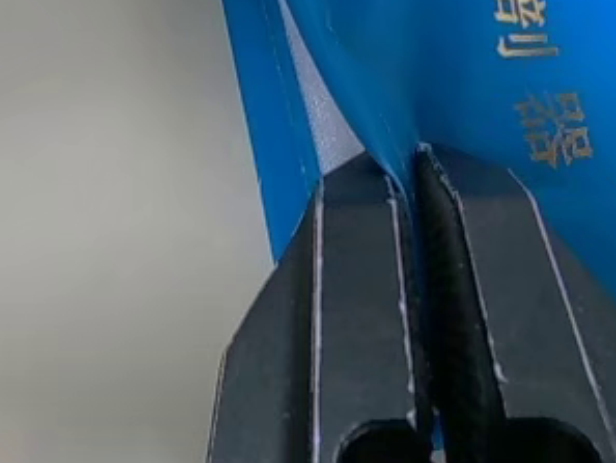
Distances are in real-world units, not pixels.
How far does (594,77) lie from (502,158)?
0.88 inches

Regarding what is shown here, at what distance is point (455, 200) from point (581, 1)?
0.185 feet

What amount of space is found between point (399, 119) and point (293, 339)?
41mm

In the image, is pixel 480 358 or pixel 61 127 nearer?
pixel 480 358

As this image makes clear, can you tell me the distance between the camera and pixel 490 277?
0.069 meters

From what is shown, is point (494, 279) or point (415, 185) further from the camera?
point (415, 185)

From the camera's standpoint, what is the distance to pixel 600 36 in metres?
0.116

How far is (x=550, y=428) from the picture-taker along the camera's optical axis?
0.061 m

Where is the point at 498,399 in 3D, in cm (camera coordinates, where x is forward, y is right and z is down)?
(6.1, 1.4, 1.2)

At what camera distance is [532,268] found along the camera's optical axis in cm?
7.0

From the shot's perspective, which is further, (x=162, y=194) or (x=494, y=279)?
(x=162, y=194)

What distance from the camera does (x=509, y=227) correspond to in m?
0.074

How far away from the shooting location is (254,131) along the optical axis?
4.21 inches

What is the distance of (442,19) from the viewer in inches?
4.29

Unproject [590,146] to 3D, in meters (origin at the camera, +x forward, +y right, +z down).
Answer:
(0.108, 0.038, -0.011)

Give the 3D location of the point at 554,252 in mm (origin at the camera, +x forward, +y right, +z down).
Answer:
(71, 21, 2)

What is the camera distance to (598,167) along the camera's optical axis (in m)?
0.107

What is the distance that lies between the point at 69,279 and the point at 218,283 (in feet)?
0.057

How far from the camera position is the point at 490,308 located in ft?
0.220

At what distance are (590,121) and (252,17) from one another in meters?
0.048
